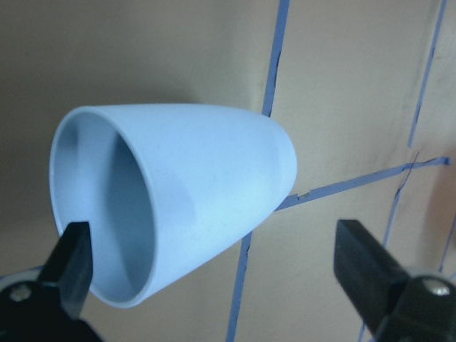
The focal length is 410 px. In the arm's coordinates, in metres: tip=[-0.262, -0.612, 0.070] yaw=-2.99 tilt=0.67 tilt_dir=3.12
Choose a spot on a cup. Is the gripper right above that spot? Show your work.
Cup: pixel (193, 185)
Going straight down, the gripper lands at: (212, 229)
Offset right in the picture ≈ -0.009 m
Offset up in the picture ≈ 0.022 m
Picture right, in the arm's axes = (cos(yaw), sin(yaw)) = (cos(-2.99), sin(-2.99)) = (-0.989, -0.151)
Picture up, in the arm's axes = (-sin(yaw), cos(yaw)) = (0.151, -0.989)
Move = offset right × picture right + offset up × picture up = -0.009 × (-0.989, -0.151) + 0.022 × (0.151, -0.989) = (0.012, -0.020) m
Target = tip + move = (-0.262, -0.612) + (0.012, -0.020) = (-0.250, -0.632) m
Length of the move = √(0.012² + (-0.020)²) = 0.023 m
Lined up (within 0.02 m)? 0.023 ≥ 0.02, so no
